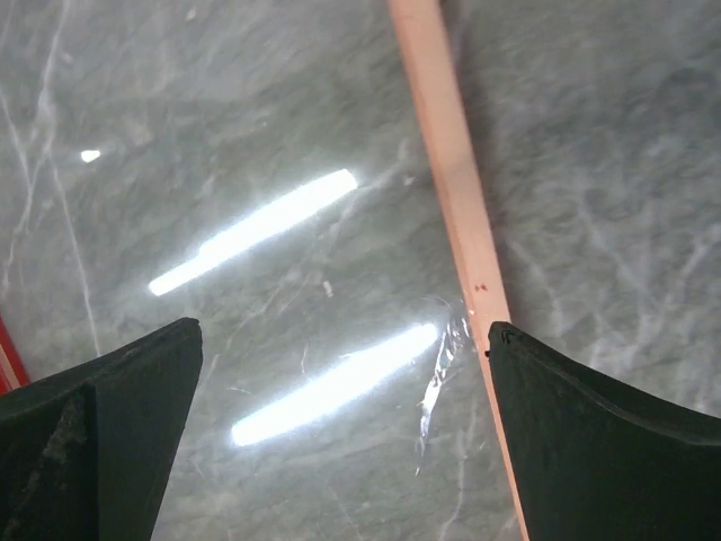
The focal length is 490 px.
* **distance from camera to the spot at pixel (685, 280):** 229 mm
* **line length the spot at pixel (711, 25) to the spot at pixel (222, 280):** 260 mm
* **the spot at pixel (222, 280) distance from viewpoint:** 278 mm
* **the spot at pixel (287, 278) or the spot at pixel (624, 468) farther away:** The spot at pixel (287, 278)
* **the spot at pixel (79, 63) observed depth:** 260 mm
